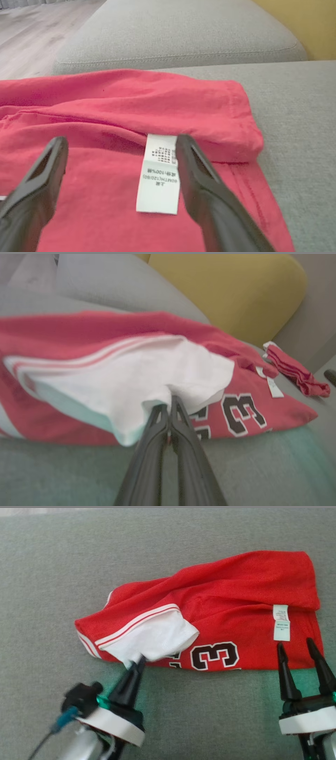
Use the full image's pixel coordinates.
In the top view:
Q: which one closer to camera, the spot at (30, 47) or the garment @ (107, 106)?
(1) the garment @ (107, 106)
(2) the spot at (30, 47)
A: 1
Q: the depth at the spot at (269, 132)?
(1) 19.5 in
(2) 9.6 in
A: 2
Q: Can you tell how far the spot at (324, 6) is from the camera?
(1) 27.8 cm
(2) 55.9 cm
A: 2
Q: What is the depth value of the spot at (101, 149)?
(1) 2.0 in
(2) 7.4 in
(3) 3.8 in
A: 2
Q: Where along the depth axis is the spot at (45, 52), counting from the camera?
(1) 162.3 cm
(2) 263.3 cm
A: 1
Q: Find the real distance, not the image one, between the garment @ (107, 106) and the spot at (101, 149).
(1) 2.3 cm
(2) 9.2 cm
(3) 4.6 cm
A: 3
